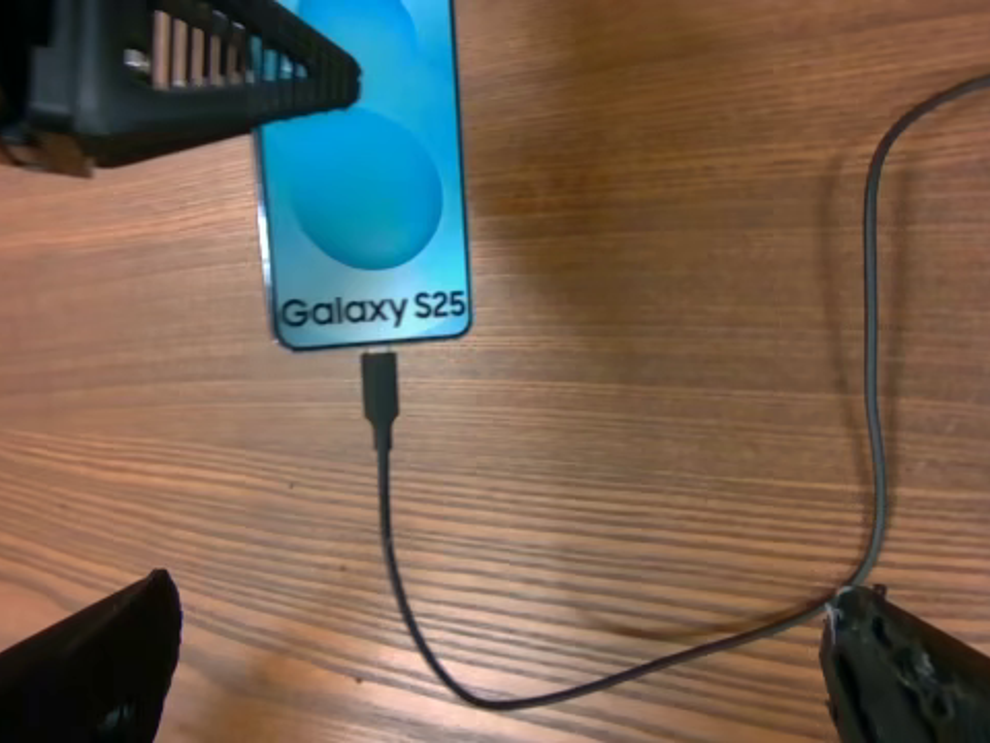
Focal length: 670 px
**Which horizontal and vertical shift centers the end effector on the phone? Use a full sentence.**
Getting the TCP in line with the phone takes 4.7 cm to the left and 4.1 cm up.

